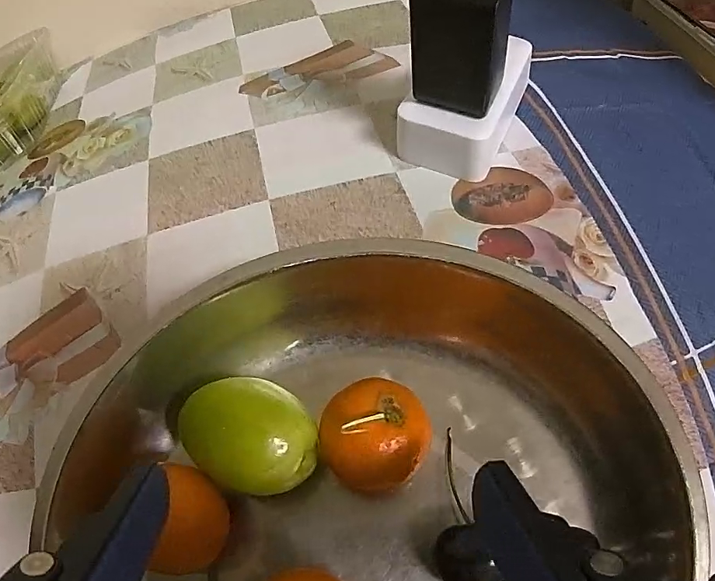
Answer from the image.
* **the spot at pixel (x=242, y=313) depth:** 175 millimeters
* **direct distance the spot at pixel (x=242, y=313)–the spot at pixel (x=504, y=334):** 99 millimeters
* **deeper of the spot at pixel (x=388, y=534) and the spot at pixel (x=209, y=86):** the spot at pixel (x=209, y=86)
* **the spot at pixel (x=472, y=202) camera distance:** 227 millimeters
* **the spot at pixel (x=682, y=397) camera range:** 166 millimeters
* **nearer of the spot at pixel (x=504, y=334) and the spot at pixel (x=340, y=111):** the spot at pixel (x=504, y=334)
* **measured distance the spot at pixel (x=472, y=202) to the spot at pixel (x=209, y=86):** 195 millimeters
